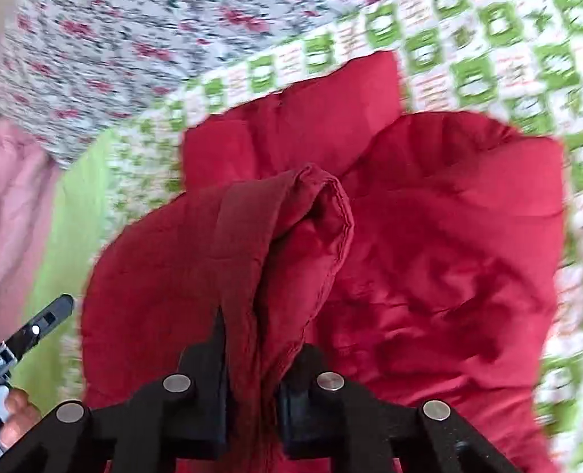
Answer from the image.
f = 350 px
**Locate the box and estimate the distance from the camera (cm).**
I can't tell, because I don't see any box.

**Tell me if point [64, 34] is nearer to the camera than 60 centimetres.**
yes

**How much distance separates the camera from point [115, 22]? Use cm.**
around 35.6 centimetres

**Report the depth value at the red jacket seen at [288, 243]. Use cm.**
around 9.8 centimetres

